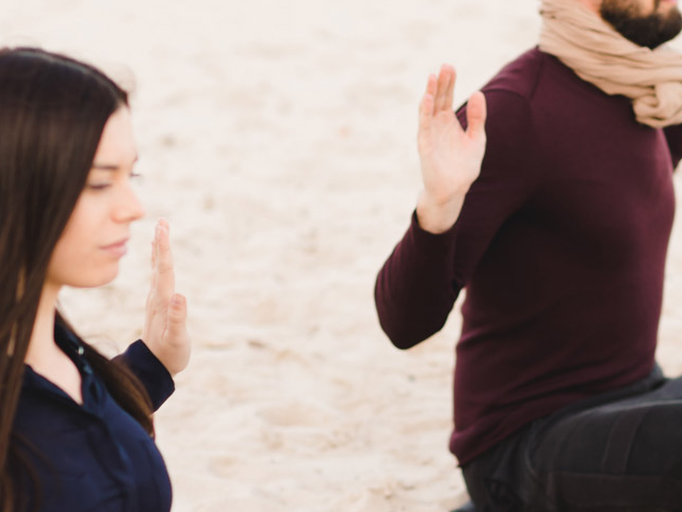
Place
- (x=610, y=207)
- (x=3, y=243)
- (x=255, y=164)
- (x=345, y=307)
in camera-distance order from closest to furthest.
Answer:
(x=3, y=243) → (x=610, y=207) → (x=345, y=307) → (x=255, y=164)

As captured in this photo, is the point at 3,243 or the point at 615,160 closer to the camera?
the point at 3,243

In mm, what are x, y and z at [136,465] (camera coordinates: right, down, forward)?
(-306, 314, 4422)

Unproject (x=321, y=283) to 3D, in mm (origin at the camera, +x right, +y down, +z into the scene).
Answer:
(-79, 110, 11883)

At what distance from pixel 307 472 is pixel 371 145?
5.02 meters

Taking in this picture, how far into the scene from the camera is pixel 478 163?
718cm

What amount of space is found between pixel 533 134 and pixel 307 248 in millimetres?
4432

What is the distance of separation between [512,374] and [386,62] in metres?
7.42

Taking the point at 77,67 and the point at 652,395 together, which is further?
the point at 652,395

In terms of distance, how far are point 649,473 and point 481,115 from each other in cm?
133

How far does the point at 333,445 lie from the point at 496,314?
4.94 ft

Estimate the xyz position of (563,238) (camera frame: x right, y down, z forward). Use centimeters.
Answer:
(62, -5, 823)

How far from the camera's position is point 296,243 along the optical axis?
12.5 m

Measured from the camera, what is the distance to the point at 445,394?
1069 centimetres

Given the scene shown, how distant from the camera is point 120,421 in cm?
452

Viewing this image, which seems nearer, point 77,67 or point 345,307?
point 77,67

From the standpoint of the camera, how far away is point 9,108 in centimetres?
399

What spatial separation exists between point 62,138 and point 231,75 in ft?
37.4

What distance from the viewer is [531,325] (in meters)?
8.38

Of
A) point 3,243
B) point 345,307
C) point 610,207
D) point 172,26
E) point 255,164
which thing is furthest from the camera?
point 172,26

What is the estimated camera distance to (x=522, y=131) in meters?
8.05

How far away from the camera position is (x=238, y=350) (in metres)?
10.9

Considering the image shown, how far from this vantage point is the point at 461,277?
801 cm
